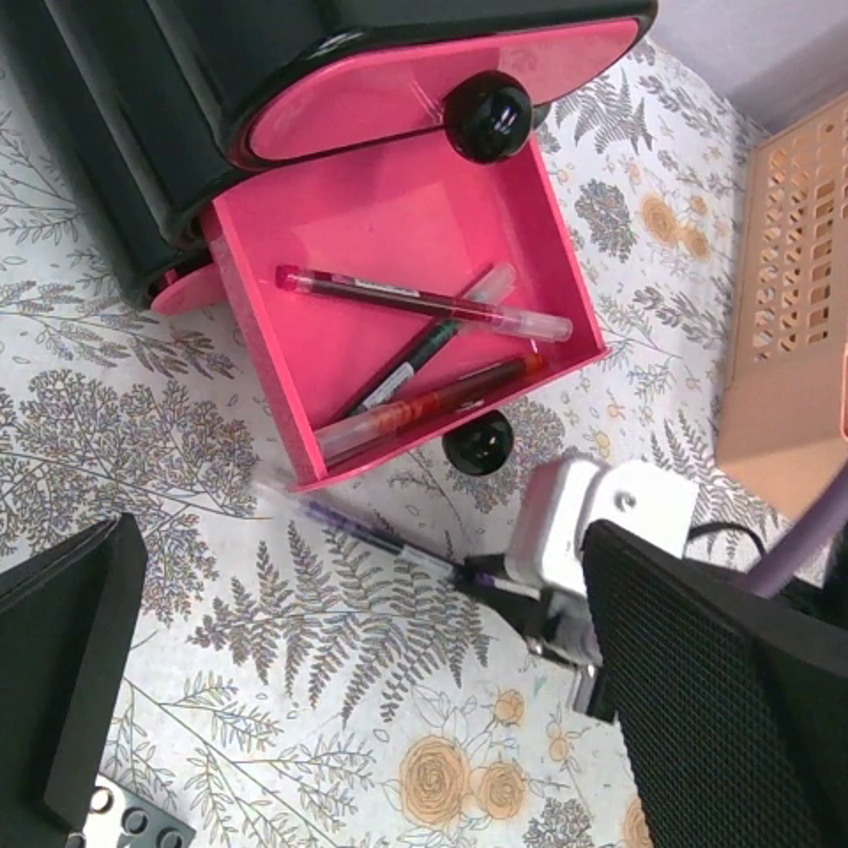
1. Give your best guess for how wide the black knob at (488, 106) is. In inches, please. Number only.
1.2
